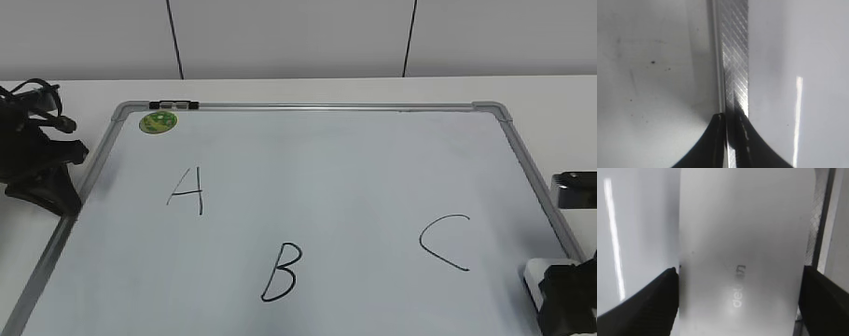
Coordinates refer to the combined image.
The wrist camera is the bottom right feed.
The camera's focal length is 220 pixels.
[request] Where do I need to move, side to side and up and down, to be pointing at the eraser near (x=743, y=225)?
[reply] 3 millimetres right, 34 millimetres up
